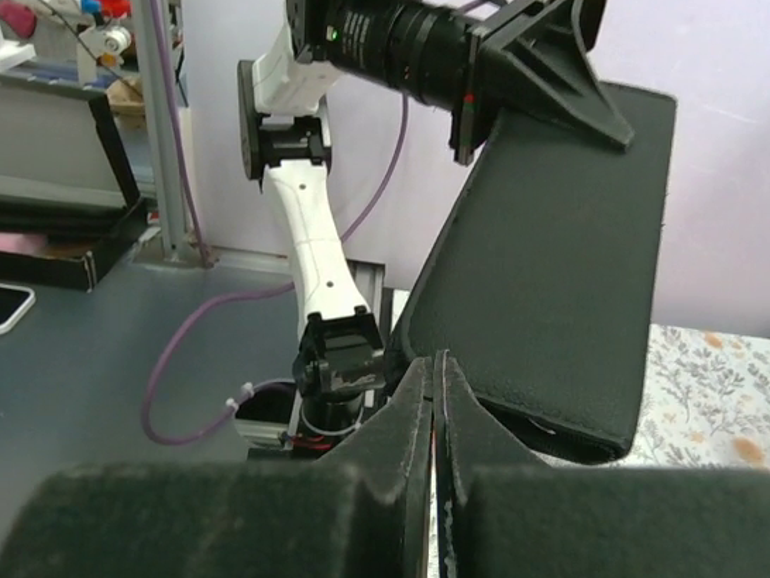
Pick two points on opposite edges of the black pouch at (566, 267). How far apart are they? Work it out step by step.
True size ~ 8.6 cm
Endpoints: (435, 246), (653, 282)
Apparent size = sqrt((653 - 435)**2 + (282 - 246)**2) = 221 px
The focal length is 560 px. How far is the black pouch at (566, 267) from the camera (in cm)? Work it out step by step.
Depth = focal length * true size / apparent size = 560 * 8.6 / 221 = 21.8 cm
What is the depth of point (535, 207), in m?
0.24
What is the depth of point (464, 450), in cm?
8.4
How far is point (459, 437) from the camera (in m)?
0.09
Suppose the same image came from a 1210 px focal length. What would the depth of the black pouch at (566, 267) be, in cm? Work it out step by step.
Depth = focal length * true size / apparent size = 1210 * 8.6 / 221 = 47.1 cm
